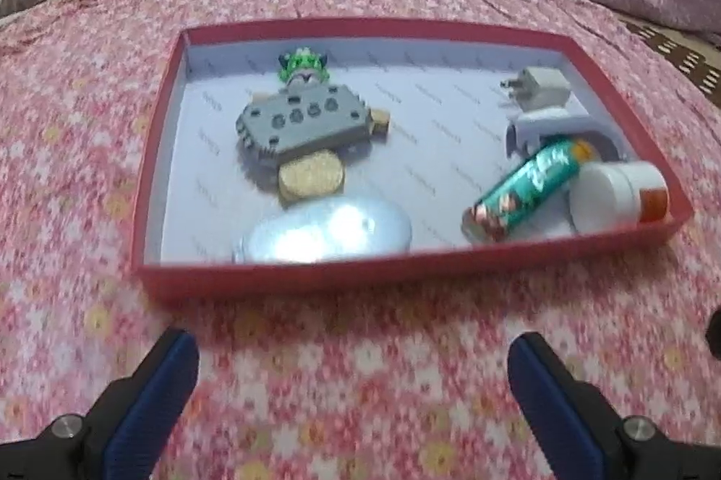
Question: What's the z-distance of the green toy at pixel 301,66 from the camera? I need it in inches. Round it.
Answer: ~10 inches.

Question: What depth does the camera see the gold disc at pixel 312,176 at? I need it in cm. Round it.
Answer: ~20 centimeters.

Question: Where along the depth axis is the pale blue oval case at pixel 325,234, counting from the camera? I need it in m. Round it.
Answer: ~0.18 meters.

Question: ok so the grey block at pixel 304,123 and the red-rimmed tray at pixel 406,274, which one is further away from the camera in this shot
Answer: The grey block.

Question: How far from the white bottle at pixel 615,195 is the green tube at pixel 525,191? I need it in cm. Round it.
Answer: ~5 centimeters.

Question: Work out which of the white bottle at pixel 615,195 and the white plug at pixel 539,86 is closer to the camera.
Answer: The white bottle.

